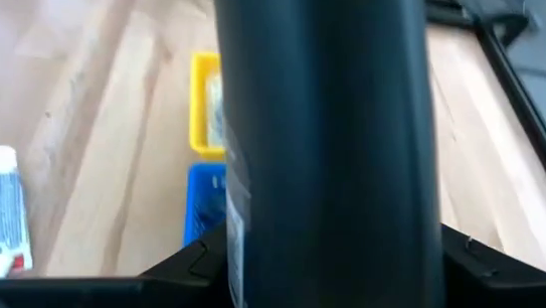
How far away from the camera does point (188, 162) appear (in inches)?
12.49

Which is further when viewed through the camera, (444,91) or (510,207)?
(444,91)

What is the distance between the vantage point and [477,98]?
455 millimetres

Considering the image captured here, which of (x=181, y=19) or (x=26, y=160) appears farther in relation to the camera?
(x=181, y=19)

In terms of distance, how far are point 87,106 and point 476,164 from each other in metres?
0.439

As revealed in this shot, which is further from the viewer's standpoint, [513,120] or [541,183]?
[513,120]

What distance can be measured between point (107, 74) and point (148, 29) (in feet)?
0.279

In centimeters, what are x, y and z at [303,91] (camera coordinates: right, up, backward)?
(0.5, 1.0, -5.4)

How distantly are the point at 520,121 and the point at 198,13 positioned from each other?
1.545ft

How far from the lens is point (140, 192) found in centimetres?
29.2

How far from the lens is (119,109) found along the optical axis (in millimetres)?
334

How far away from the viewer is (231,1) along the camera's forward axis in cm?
5.8

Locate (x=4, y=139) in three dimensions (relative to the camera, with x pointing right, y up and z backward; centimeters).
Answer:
(-23.6, 1.3, -29.6)

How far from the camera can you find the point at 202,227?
0.244 metres

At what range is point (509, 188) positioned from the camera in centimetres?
37.6

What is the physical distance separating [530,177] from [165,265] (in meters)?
0.475

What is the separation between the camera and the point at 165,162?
0.313 meters
